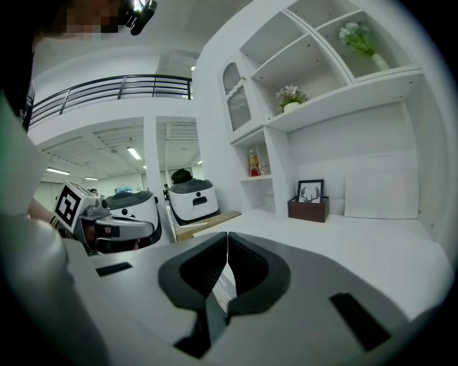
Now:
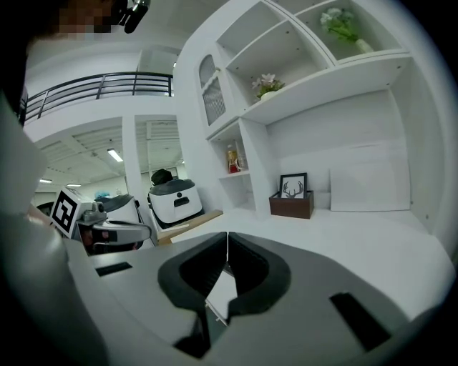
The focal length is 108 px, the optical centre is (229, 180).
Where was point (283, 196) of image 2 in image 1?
[300, 200]
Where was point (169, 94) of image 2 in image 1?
[189, 96]
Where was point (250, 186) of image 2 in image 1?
[271, 189]
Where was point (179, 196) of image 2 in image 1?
[198, 196]
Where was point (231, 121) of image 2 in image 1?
[256, 129]
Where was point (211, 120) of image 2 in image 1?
[236, 126]
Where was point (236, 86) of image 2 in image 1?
[260, 96]
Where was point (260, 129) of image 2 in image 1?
[282, 136]
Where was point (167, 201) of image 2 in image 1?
[186, 200]
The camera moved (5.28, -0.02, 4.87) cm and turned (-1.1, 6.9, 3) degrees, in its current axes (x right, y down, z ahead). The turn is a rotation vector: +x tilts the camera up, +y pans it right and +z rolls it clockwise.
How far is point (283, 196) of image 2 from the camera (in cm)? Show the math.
In image 1: (300, 200)
Lens distortion: too large to triangulate
Depth ≈ 56.6 cm
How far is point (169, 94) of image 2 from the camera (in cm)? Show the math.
In image 1: (189, 96)
Lens distortion: too large to triangulate
Depth ≈ 185.7 cm
